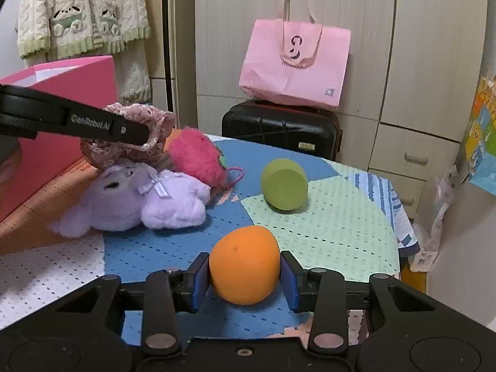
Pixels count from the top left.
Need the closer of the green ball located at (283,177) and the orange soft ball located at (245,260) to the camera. The orange soft ball, I think.
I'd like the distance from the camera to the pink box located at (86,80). 28.4 cm from the camera.
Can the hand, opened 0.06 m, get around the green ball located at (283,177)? Yes.
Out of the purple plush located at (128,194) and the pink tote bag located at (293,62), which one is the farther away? Probably the pink tote bag.
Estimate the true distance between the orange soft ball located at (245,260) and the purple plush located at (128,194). Just about 11.5 cm.
